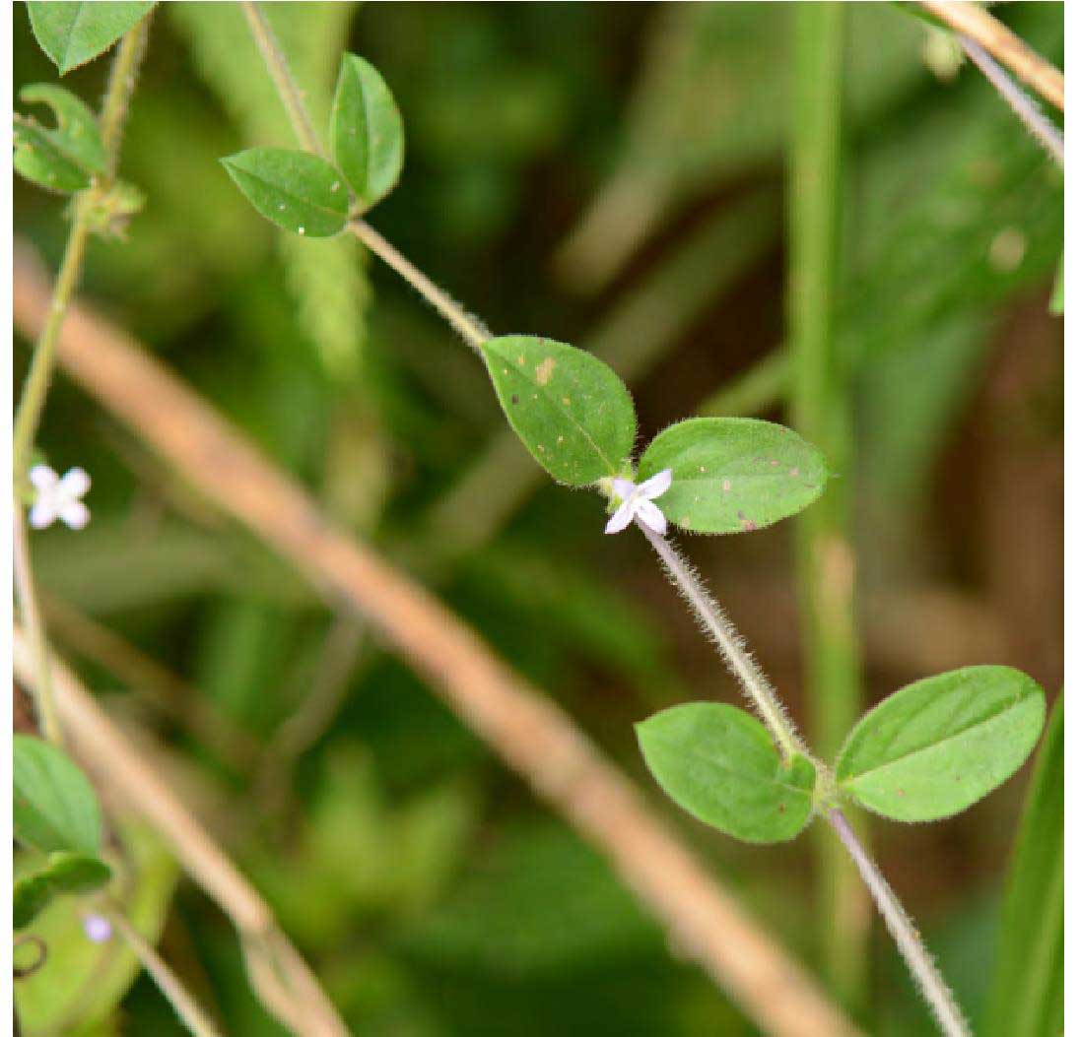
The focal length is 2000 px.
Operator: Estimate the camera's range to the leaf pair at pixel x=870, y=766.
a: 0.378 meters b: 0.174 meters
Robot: b: 0.174 meters
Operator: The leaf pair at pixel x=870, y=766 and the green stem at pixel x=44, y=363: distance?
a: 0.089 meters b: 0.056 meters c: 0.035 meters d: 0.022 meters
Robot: a: 0.089 meters
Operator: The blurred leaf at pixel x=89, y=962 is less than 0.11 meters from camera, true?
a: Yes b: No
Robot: b: No
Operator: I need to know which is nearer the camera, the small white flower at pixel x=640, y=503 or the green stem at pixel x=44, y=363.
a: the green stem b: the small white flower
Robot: b: the small white flower
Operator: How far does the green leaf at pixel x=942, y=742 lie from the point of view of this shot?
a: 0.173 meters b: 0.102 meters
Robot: a: 0.173 meters
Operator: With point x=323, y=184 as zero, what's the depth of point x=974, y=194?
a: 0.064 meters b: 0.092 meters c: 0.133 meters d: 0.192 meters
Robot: b: 0.092 meters
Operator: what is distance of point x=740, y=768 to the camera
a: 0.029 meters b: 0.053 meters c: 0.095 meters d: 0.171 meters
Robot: d: 0.171 meters
